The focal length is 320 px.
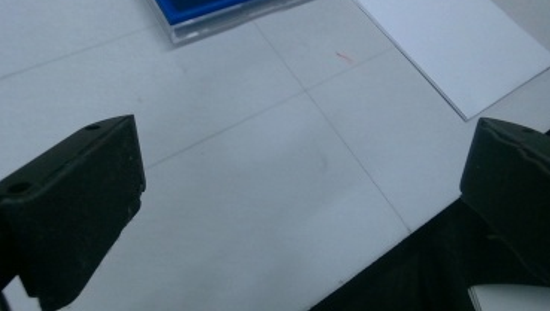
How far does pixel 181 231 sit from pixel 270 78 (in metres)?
0.109

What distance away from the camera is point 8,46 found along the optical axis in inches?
7.81

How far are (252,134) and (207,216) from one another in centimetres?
5.4

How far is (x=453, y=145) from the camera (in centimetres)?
20.6

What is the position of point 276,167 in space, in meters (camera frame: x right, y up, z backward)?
(0.001, -0.007, -0.186)

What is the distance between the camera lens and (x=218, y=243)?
16.5cm

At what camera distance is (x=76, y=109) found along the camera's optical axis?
0.186m

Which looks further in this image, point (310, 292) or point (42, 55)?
point (42, 55)

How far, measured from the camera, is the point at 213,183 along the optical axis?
17.7 centimetres

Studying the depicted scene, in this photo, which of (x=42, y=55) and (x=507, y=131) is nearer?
(x=507, y=131)

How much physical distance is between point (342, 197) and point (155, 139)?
0.363ft

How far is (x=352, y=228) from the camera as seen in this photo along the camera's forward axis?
17.6 centimetres

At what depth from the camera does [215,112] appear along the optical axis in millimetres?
195

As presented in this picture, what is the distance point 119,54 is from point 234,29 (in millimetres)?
76

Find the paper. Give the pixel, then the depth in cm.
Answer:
[453, 40], 24.2 cm

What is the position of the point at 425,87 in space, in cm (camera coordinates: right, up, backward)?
(10.4, 4.7, -22.2)

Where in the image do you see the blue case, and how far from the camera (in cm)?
(225, 0), 21.2 cm

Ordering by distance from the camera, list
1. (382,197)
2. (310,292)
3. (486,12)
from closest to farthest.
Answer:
1. (310,292)
2. (382,197)
3. (486,12)

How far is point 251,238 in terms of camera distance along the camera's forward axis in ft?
0.551
